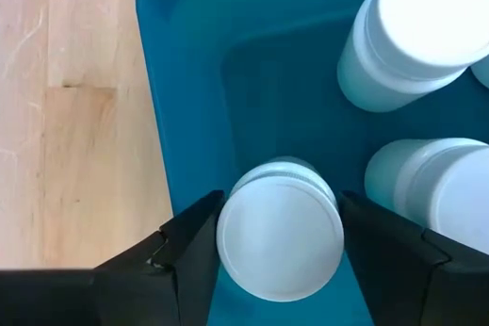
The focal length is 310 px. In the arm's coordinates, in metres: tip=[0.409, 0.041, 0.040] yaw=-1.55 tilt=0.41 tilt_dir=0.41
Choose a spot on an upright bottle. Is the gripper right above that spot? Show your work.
Upright bottle: at (280, 234)
Where the gripper would land: (288, 206)
Error right in the picture ≈ -0.001 m
Error up in the picture ≈ -0.003 m
Picture right, in the arm's axes = (cos(yaw), sin(yaw)) = (cos(-1.55), sin(-1.55)) = (0.021, -1.000)
Picture up, in the arm's axes = (-sin(yaw), cos(yaw)) = (1.000, 0.021)
Move = error right × picture right + error up × picture up = -0.001 × (0.021, -1.000) + (-0.003) × (1.000, 0.021) = (-0.003, 0.001) m
Goal = tip + move = (0.409, 0.041) + (-0.003, 0.001) = (0.406, 0.042) m
Distance to move = √((-0.003)² + 0.001²) = 0.003 m
Lined up (within 0.02 m)? 0.003 < 0.02, so yes
